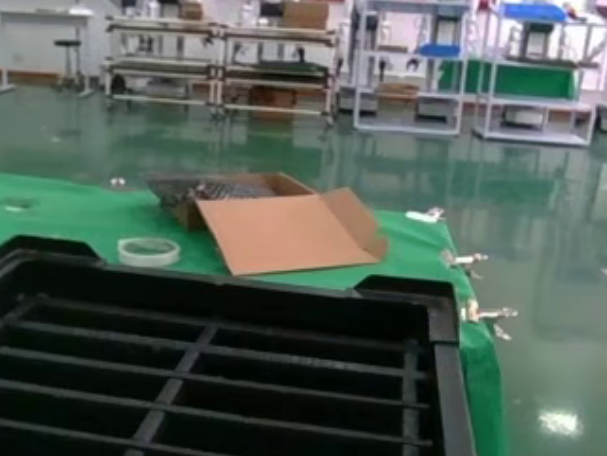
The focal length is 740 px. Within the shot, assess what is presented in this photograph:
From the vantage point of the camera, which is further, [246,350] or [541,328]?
[541,328]

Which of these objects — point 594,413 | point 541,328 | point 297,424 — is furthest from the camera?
point 541,328

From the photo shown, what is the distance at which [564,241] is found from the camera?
3.931 meters

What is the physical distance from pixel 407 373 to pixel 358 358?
4.1 centimetres

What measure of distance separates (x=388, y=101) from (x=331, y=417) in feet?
19.173

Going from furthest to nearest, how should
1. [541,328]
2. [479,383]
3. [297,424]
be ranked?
1. [541,328]
2. [479,383]
3. [297,424]

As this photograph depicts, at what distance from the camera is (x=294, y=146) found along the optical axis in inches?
212.22

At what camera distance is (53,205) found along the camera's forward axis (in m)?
1.300

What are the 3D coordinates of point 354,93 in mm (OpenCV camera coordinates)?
(406, -1085, 6055)

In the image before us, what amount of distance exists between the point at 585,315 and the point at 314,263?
2318 millimetres

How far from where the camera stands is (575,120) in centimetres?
638.6

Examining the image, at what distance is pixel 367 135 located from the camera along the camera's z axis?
19.591 feet

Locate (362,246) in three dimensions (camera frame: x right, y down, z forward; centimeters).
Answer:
(8.5, 2.8, 110.1)

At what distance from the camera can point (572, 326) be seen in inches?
115.79

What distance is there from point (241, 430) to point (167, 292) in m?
0.154

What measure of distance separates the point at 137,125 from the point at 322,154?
61.62 inches

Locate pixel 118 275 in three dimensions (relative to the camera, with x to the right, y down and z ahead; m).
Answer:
(-0.135, 0.034, 0.533)

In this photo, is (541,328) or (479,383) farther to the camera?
(541,328)

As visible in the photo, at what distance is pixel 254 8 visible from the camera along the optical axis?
19.646 ft

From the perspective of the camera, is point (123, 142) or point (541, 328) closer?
point (541, 328)

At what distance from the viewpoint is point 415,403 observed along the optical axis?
0.442m

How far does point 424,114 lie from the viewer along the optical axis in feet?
19.870

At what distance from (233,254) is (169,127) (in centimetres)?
485.5
